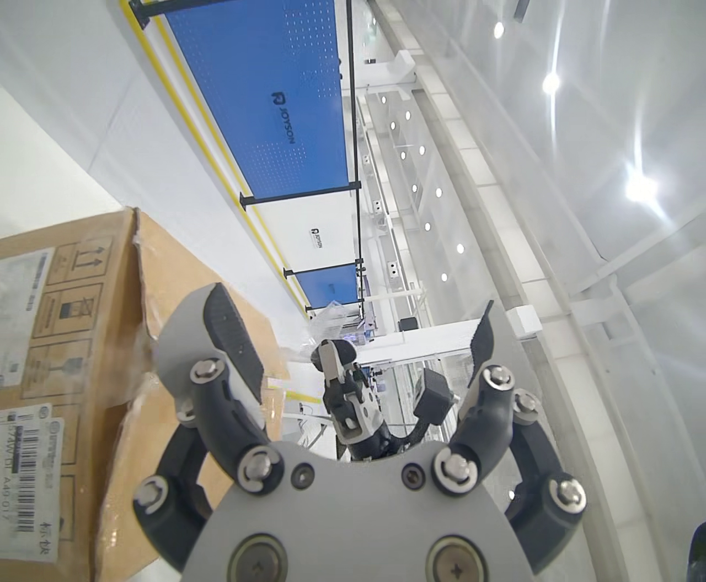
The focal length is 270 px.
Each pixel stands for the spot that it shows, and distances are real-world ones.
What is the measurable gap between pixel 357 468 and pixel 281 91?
2270 mm

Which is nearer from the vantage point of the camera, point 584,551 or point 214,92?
point 214,92

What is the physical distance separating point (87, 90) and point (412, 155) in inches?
361.04

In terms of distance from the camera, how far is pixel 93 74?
3.179ft

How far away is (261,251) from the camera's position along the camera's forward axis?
2.906 m

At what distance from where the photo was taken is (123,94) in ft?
3.731

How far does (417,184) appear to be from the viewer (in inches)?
350.01

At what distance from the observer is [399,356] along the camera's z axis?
256.18 inches

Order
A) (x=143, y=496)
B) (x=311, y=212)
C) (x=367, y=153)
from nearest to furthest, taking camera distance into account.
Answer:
(x=143, y=496), (x=311, y=212), (x=367, y=153)

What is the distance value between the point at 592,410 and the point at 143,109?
283.80 inches

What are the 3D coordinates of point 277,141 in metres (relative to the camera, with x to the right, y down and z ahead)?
(-0.655, -1.189, 2.060)

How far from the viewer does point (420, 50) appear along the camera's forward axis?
735.8cm

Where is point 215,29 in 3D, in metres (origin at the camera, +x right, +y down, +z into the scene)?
(-0.835, -1.510, 1.402)

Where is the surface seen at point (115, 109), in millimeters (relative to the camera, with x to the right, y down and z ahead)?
(-1092, -810, 1082)

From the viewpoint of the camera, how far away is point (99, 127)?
996mm

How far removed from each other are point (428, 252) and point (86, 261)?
8776 millimetres

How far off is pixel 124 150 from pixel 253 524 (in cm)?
165.1

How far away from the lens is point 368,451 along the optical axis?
301mm

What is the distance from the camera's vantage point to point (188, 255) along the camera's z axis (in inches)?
9.96

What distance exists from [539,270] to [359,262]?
4574 millimetres

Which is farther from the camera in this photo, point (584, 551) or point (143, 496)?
point (584, 551)

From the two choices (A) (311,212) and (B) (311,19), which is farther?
(A) (311,212)

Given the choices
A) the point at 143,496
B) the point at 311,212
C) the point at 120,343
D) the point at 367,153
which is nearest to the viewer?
the point at 143,496
